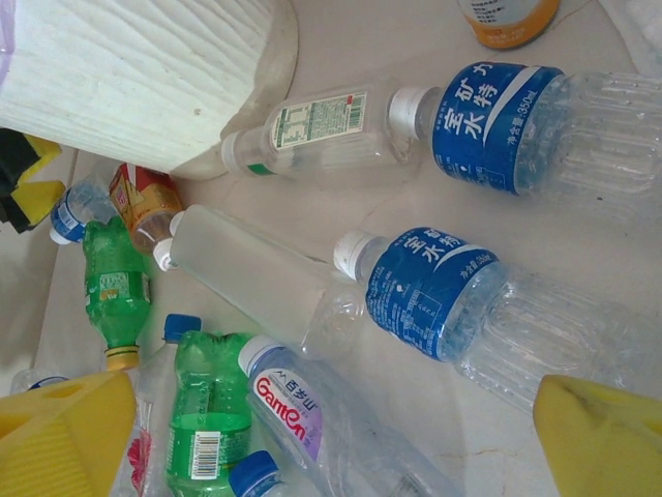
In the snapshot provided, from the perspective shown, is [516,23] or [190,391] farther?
[190,391]

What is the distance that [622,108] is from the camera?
0.163 metres

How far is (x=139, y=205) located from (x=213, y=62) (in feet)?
0.533

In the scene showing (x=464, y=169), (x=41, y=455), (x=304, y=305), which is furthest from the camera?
(x=304, y=305)

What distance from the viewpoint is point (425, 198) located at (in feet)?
0.899

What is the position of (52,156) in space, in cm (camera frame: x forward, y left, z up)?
(42.6, 29.3, 9.7)

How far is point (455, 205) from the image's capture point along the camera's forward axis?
0.261 meters

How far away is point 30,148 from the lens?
1.345 ft

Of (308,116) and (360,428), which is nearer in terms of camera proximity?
(360,428)

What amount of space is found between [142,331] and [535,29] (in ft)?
1.457

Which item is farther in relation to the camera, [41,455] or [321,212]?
[321,212]

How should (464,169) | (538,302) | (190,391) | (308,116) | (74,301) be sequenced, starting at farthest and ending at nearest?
(74,301)
(190,391)
(308,116)
(464,169)
(538,302)

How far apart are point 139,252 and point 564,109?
1.227ft

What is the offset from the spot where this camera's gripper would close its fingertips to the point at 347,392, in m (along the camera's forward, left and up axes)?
(0.158, -0.010, -0.056)

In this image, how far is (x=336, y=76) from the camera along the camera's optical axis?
344 mm

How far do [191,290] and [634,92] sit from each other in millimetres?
372

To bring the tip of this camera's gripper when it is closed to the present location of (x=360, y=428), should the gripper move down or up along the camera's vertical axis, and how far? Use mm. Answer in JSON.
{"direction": "down", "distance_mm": 68}

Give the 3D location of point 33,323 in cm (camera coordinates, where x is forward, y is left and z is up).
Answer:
(65.3, 48.0, -12.2)

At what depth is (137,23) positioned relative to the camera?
258 mm

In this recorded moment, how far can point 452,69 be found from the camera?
28.0cm

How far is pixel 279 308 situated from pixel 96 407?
178mm

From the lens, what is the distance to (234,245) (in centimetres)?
29.7

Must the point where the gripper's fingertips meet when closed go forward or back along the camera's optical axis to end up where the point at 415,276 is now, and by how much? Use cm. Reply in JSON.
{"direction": "forward", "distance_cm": 10.6}

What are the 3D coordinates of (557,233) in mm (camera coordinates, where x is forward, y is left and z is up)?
(223, -126, 8)

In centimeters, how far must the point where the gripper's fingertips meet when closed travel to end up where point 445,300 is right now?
10.8

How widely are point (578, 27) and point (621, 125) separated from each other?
112 millimetres

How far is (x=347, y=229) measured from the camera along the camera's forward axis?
30.8cm
